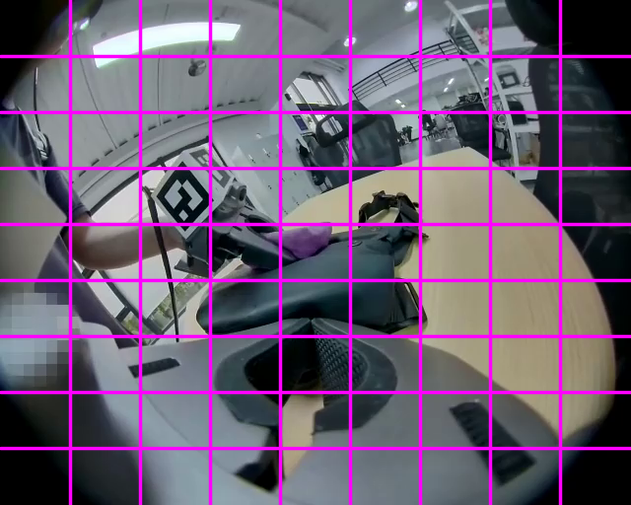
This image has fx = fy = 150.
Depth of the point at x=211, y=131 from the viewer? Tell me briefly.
Close to 1.84 m.
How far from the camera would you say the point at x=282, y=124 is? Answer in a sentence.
Its depth is about 2.71 m.
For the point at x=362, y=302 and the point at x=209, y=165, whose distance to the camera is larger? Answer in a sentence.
That would be the point at x=209, y=165.
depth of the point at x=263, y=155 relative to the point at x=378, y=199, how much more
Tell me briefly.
Around 1.72 m, I think.
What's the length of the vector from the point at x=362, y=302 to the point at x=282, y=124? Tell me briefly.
Approximately 3.90 m.
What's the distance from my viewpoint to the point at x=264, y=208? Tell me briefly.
Around 2.44 m.
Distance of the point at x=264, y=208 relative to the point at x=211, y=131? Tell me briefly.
About 1.70 m, straight-line.
